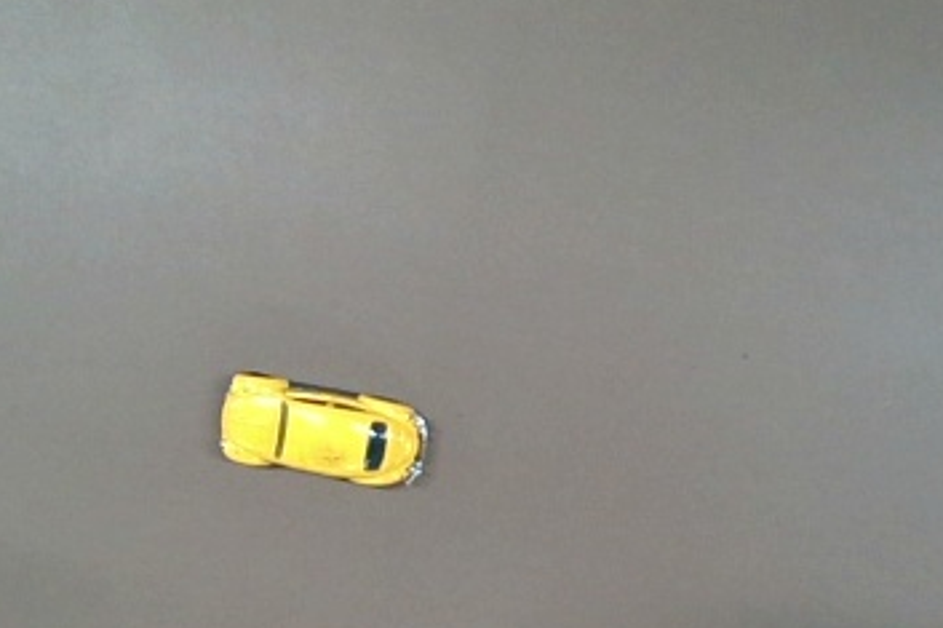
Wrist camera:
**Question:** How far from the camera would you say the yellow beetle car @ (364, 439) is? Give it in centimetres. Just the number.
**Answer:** 53.2

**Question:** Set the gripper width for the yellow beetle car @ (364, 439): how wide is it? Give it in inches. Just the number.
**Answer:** 1.6

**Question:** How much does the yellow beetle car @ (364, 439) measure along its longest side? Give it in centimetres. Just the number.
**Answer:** 10.8

